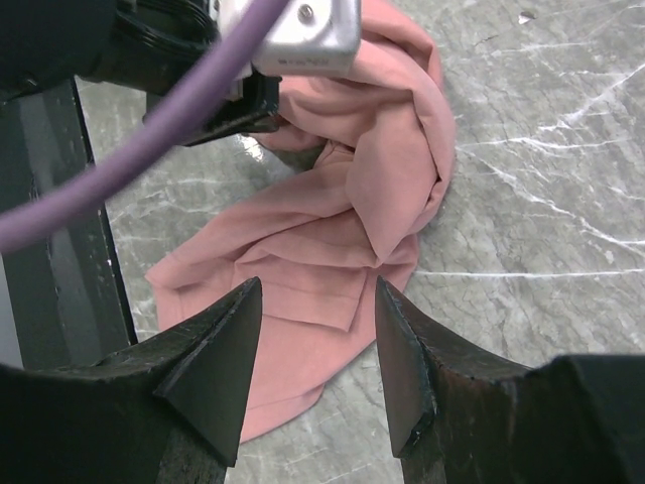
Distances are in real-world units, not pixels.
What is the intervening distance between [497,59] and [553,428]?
352 millimetres

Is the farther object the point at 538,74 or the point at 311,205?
the point at 538,74

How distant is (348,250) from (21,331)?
0.34 meters

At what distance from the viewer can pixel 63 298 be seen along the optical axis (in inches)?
14.84

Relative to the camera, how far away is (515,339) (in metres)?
0.29

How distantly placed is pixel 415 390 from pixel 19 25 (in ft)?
0.41

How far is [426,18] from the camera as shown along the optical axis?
13.42 inches

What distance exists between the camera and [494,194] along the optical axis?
0.31 meters

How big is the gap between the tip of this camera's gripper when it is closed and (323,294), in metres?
0.17

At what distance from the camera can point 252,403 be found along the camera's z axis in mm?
325

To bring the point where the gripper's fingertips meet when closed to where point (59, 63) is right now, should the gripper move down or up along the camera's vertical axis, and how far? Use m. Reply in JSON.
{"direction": "up", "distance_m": 0.067}

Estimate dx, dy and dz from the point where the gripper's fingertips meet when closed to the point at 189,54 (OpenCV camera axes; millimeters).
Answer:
(-59, -103, 30)

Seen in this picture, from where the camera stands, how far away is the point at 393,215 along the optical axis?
0.25 m

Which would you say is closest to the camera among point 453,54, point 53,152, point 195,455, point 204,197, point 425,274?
point 195,455

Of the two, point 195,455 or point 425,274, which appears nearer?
point 195,455

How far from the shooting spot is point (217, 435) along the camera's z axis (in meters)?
0.09

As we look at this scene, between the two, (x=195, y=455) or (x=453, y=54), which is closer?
(x=195, y=455)

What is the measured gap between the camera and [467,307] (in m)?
0.30

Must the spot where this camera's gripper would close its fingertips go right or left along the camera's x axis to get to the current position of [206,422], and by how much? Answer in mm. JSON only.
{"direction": "left", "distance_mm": 21}

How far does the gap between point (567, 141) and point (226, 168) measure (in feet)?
0.93

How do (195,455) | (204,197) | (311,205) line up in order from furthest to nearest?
(204,197) > (311,205) > (195,455)

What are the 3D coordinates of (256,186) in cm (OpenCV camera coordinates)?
(-6.6, -4.8, 35.3)

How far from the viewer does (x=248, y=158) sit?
0.36 metres

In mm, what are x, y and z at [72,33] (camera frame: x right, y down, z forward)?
(-70, -56, 106)

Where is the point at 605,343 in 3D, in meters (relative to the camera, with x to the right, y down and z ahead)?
(0.195, 0.073, 0.277)

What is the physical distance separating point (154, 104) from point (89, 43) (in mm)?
115

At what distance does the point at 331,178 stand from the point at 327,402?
17.5 cm
